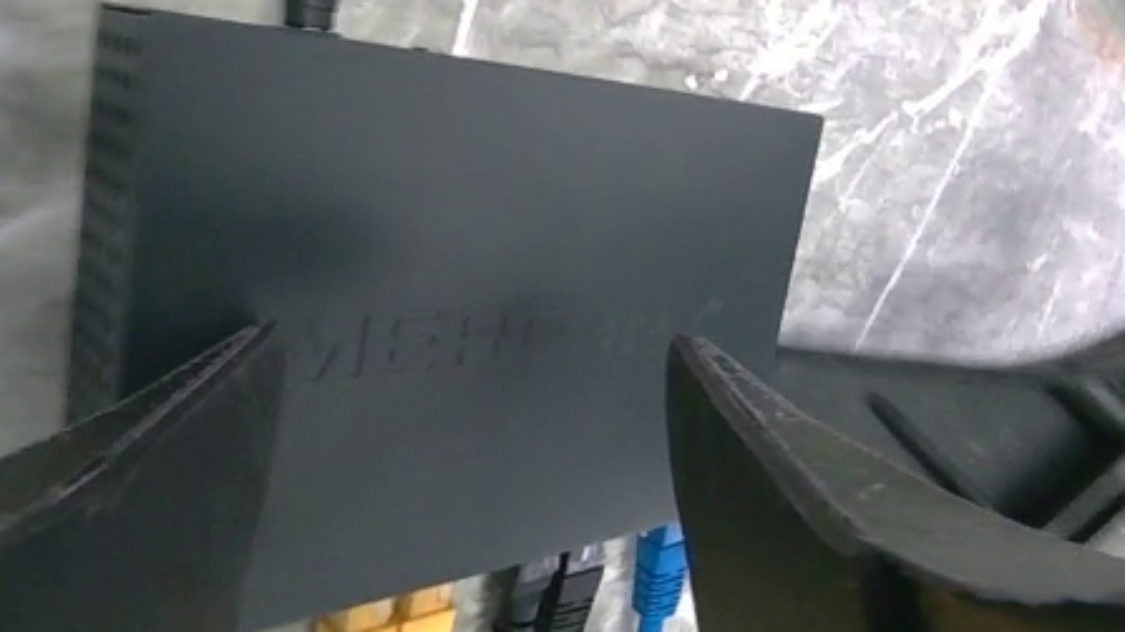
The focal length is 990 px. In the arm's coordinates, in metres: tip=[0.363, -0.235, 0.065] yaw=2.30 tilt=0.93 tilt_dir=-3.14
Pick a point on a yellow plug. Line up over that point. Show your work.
Yellow plug: at (426, 613)
Spot straight below the gripper: (387, 316)
Gap right in the image: about 0.018 m
Gap up in the image: about -0.072 m
Image right, in the arm's axes = (cos(yaw), sin(yaw)) = (cos(2.30), sin(2.30)) = (-0.666, 0.746)
Image up, in the arm's axes = (-sin(yaw), cos(yaw)) = (-0.746, -0.666)
Move = gap right * image right + gap up * image up = 0.018 * (-0.666, 0.746) + (-0.072) * (-0.746, -0.666) = (0.042, 0.061) m
Goal = tip + move = (0.363, -0.235) + (0.042, 0.061) = (0.405, -0.174) m
Length of the move = sqrt(0.042^2 + 0.061^2) = 0.074 m
Lined up before moving (within 0.02 m)? 0.074 >= 0.02, so no
